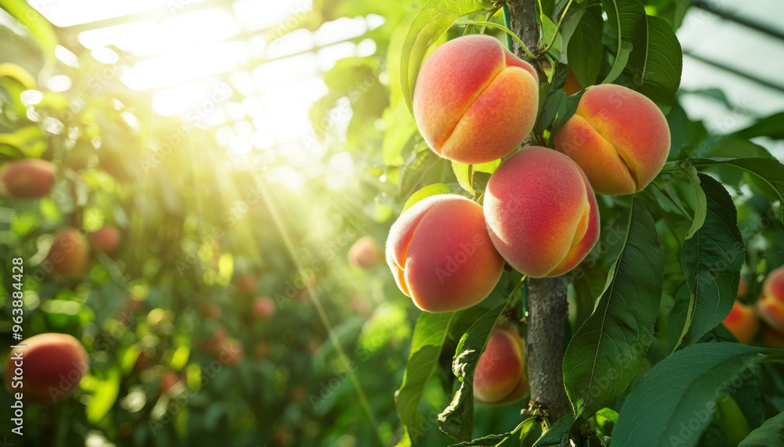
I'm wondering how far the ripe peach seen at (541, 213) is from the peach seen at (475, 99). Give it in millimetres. 73 millimetres
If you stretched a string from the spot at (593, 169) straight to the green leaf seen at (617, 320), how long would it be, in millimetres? 91 millimetres
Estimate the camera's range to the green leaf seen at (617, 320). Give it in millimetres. 331 millimetres
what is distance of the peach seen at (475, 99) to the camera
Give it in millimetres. 313 millimetres
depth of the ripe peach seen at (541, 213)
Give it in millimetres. 302 millimetres
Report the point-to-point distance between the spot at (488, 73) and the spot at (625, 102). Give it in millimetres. 80 millimetres
